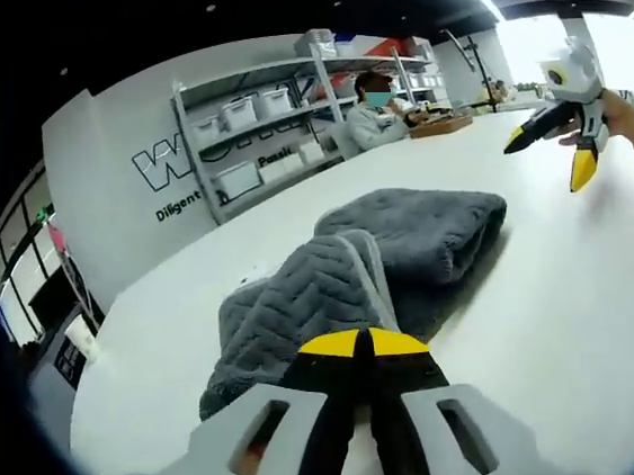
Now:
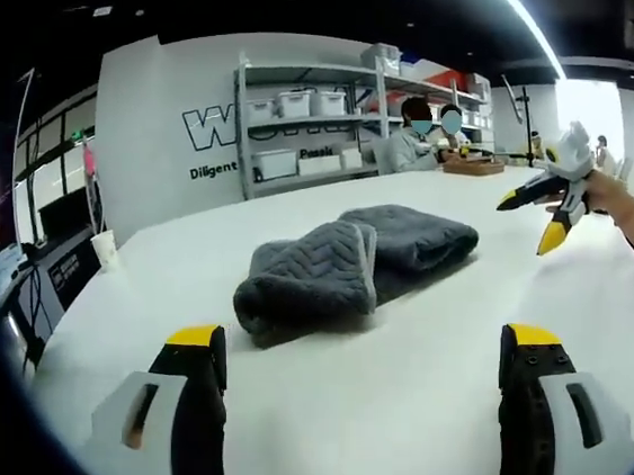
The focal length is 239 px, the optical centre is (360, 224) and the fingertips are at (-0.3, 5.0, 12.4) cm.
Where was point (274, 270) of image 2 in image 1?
[242, 358]
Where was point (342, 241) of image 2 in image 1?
[330, 271]
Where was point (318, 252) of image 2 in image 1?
[300, 302]
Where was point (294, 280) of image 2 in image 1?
[276, 370]
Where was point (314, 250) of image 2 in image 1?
[293, 300]
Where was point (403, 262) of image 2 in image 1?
[434, 278]
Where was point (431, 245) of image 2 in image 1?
[465, 239]
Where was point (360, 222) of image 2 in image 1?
[346, 228]
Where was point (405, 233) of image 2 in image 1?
[417, 229]
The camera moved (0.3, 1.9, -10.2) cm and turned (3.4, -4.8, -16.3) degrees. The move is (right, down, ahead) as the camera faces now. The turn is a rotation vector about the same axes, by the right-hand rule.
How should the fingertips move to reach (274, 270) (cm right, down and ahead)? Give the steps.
Match in image 1: (242, 358)
Lens distortion: too large to triangulate
Estimated depth ≈ 21.7 cm
Right of the camera ≈ -8.3 cm
Down from the camera ≈ 4.5 cm
Offset = (right, down, depth) - fingertips = (-8.3, 4.5, 21.7) - (-0.3, 5.0, 12.4) = (-8.0, -0.5, 9.3) cm
Would the fingertips close on that exact spot? no
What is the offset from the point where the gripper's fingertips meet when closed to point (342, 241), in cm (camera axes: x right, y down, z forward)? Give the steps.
Match in image 1: (330, 271)
Lens distortion: small
Without the rotation = (330, 271) rotated by (-3.4, 4.8, 16.3) degrees = (336, 278)
Shift in y = 278 - 241 = 37 px
Pixels from centre = 278 - 224 = 54 px
Depth = (focal length · move down - pixels from centre · move ahead) / shift = (239 · 1.9 - 54 · (-10.2)) / 37 = (454.1 - (-550.8)) / 37 = 1004.9 / 37 = 27.2 cm
Right of the camera = (x - centre x) · depth / focal length = (342 - 360) · 27.2 / 239 = -2.0 cm
Down from the camera = (y - centre y) · depth / focal length = (241 - 224) · 27.2 / 239 = 1.9 cm
Offset = (right, down, depth) - fingertips = (-2.0, 1.9, 27.2) - (-0.3, 5.0, 12.4) = (-1.7, -3.1, 14.8) cm
Would the fingertips close on that exact spot? no
